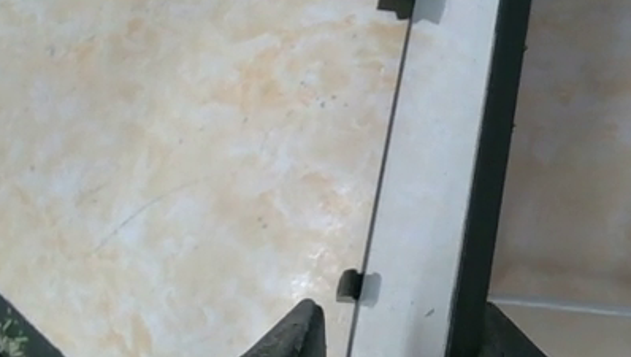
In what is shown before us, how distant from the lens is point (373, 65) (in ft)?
1.26

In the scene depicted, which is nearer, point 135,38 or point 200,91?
point 200,91

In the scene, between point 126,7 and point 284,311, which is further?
point 126,7

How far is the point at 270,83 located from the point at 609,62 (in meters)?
0.20

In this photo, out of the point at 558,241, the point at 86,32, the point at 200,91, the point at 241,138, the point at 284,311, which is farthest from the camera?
the point at 86,32

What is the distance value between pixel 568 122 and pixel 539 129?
0.046 feet

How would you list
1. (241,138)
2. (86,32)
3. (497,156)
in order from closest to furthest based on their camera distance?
(497,156) < (241,138) < (86,32)

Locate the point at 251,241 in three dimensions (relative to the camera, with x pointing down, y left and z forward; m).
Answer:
(0.037, 0.035, 0.399)

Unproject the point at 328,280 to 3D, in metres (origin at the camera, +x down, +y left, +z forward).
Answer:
(0.054, -0.008, 0.364)

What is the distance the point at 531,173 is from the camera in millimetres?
317

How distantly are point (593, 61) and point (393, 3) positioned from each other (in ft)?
0.36

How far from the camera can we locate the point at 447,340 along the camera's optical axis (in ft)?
0.38

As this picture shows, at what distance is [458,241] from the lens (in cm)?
12.0

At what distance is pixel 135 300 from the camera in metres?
0.44

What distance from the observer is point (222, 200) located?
0.42 meters

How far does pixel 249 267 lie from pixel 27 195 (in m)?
0.21

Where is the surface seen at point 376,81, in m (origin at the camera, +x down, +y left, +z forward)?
(-0.053, -0.035, 0.380)

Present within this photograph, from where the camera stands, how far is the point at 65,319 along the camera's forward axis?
466mm

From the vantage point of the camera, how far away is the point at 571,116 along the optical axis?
1.028 ft

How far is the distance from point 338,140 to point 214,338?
0.13m

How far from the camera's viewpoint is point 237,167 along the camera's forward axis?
1.374ft

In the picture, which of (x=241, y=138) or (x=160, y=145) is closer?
(x=241, y=138)

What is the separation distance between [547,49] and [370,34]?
0.10 m
